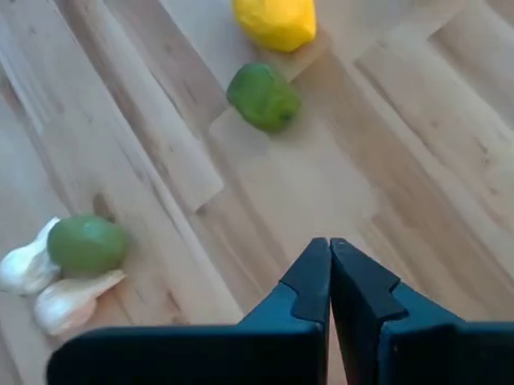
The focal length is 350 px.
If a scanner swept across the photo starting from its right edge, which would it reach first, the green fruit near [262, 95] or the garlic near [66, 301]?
The green fruit
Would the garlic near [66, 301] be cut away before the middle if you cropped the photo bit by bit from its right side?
No
